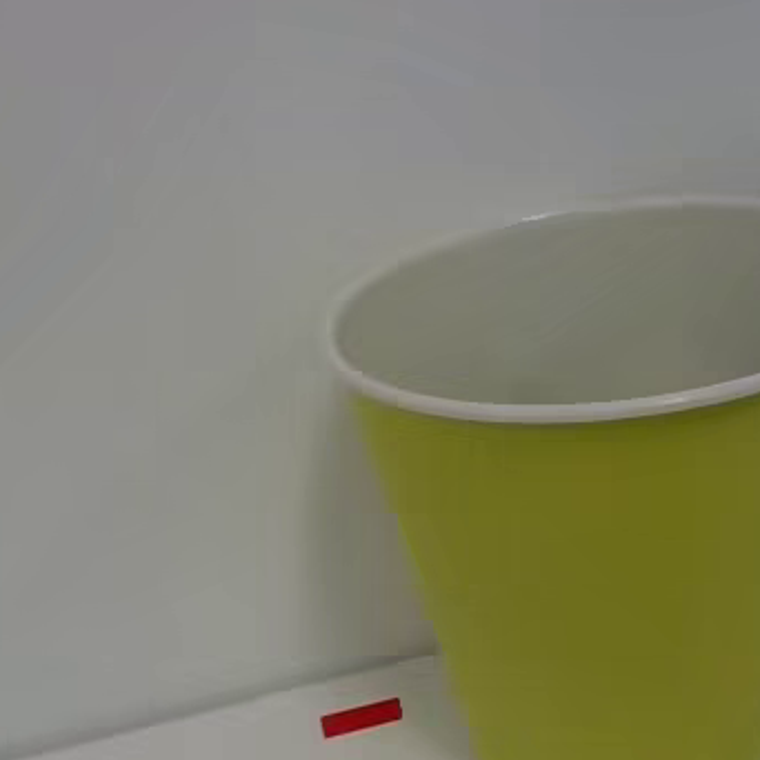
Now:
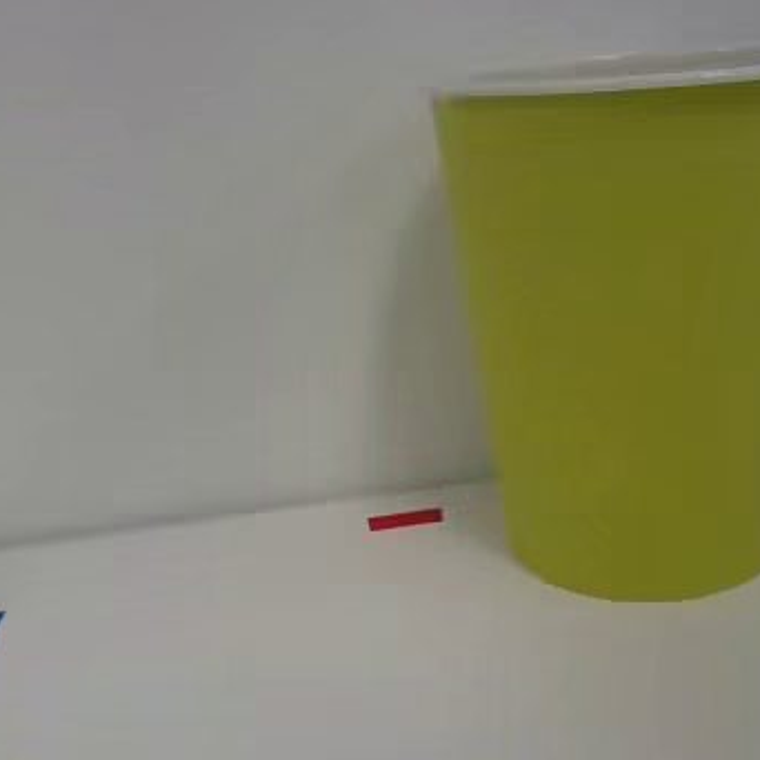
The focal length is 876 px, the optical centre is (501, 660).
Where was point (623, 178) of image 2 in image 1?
[562, 500]
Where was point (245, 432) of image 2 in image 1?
[172, 640]
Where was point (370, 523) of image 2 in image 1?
[322, 724]
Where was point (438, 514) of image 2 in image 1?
[396, 708]
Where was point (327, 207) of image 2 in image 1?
[230, 415]
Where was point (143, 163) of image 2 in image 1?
[8, 400]
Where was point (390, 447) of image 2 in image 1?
[334, 631]
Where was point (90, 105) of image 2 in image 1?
out of view
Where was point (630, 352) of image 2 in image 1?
[587, 642]
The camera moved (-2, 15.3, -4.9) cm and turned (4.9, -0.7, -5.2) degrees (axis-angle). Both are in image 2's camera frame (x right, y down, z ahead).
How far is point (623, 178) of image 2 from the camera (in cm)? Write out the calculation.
Same point in image 1: (562, 500)
Lens distortion: small
Corrected for the turn = (562, 500) rotated by (-4.9, 0.7, 5.2) degrees = (583, 583)
Disparity in y = 583 - 178 = 405 px
Pixels from centre = 583 - 660 = -77 px
Depth = (focal length * move down - pixels from centre * move ahead) / disparity = (876 * 15.3 - (-77) * (-4.9)) / 405 = (13402.8 - 377.3) / 405 = 13025.5 / 405 = 32.2 cm
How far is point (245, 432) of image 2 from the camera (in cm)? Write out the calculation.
Same point in image 1: (172, 640)
Lens distortion: small
Corrected for the turn = (172, 640) rotated by (-4.9, 0.7, 5.2) degrees = (184, 686)
Disparity in y = 686 - 432 = 254 px
Pixels from centre = 686 - 660 = 26 px
Depth = (focal length * move down - pixels from centre * move ahead) / disparity = (876 * 15.3 - 26 * (-4.9)) / 254 = (13402.8 - (-127.4)) / 254 = 13530.2 / 254 = 53.3 cm
